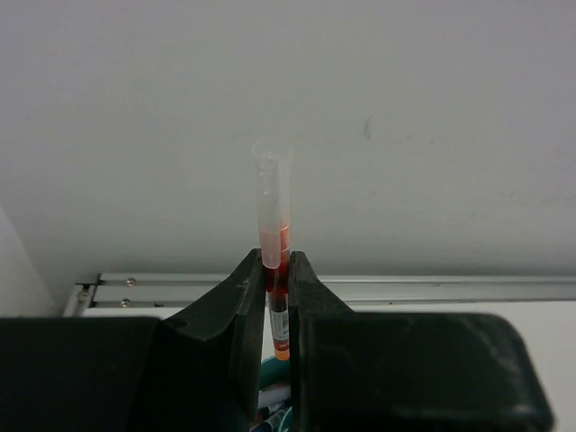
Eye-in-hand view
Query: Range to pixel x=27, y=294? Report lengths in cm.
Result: Estimated at 42.2 centimeters.
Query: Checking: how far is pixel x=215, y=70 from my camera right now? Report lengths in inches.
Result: Approximately 11.6 inches.
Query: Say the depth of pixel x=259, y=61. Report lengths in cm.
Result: It's roughly 29.3 centimeters from the lens.
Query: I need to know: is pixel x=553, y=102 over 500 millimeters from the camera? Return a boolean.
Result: false
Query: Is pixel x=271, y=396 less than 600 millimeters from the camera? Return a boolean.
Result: true
